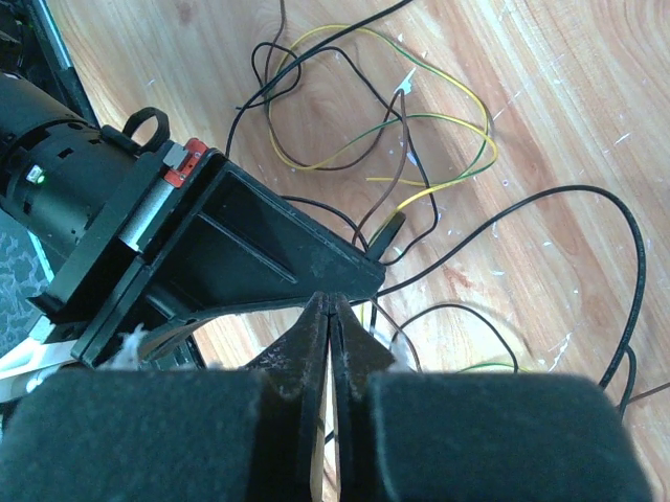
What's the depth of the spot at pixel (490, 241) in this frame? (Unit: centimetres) The distance from the camera to the spot at pixel (490, 241) is 23.1 centimetres.
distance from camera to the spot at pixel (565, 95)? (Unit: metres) Along the camera's viewing axis, the spot at pixel (565, 95) is 0.209 metres out.
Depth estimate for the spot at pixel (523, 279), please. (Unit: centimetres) From the viewpoint of this photo, the spot at pixel (523, 279) is 22.7 centimetres away.
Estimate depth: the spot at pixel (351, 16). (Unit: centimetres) The camera sees the spot at pixel (351, 16) at a depth of 24.6 centimetres.
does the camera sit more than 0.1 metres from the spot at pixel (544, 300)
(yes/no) Yes
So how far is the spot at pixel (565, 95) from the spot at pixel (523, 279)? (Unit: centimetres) The distance separating the spot at pixel (565, 95) and the spot at pixel (523, 279) is roughly 9.9 centimetres.
